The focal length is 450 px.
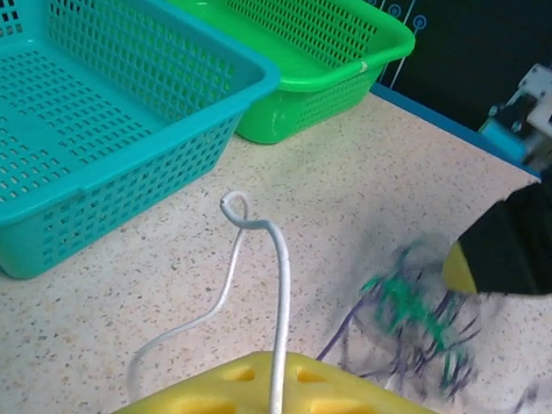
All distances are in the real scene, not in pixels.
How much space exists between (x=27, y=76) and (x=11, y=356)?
12.18 inches

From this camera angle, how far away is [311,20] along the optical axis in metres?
0.600

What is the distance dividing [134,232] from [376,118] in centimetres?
34.1

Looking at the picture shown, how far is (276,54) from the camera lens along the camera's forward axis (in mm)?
615

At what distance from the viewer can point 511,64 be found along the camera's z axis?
55.2cm

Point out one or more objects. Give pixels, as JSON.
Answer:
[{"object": "white cable", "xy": [281, 282]}]

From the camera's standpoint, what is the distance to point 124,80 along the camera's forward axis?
0.457 meters

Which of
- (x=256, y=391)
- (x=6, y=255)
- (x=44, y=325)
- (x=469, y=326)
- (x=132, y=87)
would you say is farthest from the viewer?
(x=132, y=87)

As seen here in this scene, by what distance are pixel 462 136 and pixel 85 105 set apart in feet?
1.490

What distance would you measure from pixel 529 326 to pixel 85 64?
0.494 meters

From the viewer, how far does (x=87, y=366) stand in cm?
27.1

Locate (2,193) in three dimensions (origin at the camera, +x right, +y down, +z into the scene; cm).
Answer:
(-21.1, -1.0, 34.4)

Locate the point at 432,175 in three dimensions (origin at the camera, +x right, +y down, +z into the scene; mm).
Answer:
(172, -35, 500)

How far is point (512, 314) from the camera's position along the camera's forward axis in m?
0.378

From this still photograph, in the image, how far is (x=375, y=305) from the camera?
0.353 meters

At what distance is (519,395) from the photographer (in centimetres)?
32.3

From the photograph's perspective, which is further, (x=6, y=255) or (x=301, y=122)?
(x=301, y=122)

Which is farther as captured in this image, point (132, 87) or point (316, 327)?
point (132, 87)
